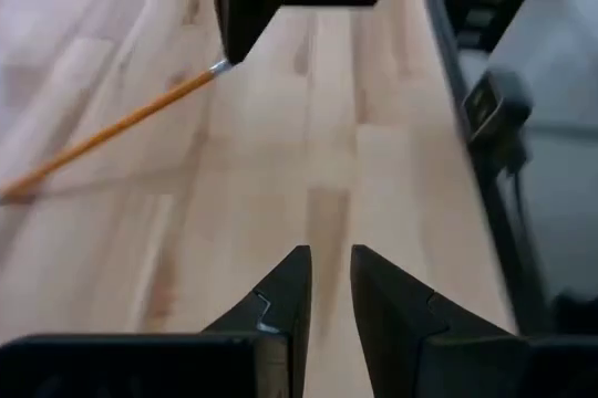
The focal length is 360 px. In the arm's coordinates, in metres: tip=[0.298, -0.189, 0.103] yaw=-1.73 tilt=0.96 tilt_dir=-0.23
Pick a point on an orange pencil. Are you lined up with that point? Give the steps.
Orange pencil: pixel (16, 188)
Where the gripper would land if lowered vertically: (303, 354)
Offset right in the picture ≈ -0.204 m
Offset up in the picture ≈ 0.104 m
Picture right, in the arm's axes = (cos(yaw), sin(yaw)) = (cos(-1.73), sin(-1.73)) = (-0.159, -0.987)
Picture up, in the arm's axes = (-sin(yaw), cos(yaw)) = (0.987, -0.159)
Move = offset right × picture right + offset up × picture up = -0.204 × (-0.159, -0.987) + 0.104 × (0.987, -0.159) = (0.135, 0.185) m
Goal = tip + move = (0.298, -0.189) + (0.135, 0.185) = (0.433, -0.004) m
Distance to move = √(0.135² + 0.185²) = 0.229 m
Lined up (within 0.02 m)? 0.229 ≥ 0.02, so no
